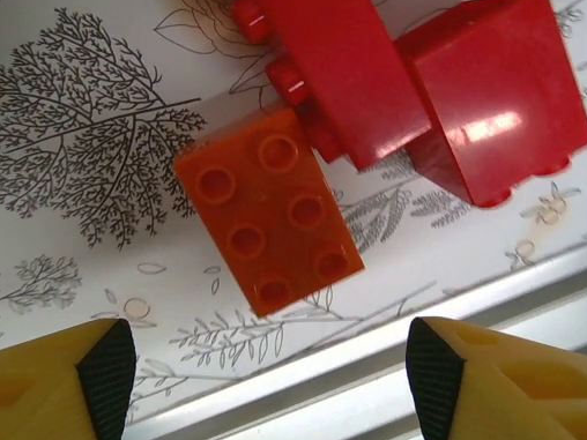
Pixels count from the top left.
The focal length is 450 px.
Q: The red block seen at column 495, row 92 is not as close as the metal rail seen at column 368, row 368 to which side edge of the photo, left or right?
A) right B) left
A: B
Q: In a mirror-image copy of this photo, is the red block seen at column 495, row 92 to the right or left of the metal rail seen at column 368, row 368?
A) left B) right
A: A
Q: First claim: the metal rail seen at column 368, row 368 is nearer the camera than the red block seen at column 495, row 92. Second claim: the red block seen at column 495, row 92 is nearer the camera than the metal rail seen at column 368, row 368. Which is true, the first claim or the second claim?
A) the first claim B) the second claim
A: B
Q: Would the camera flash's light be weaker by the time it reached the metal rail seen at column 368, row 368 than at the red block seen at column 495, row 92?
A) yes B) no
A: A
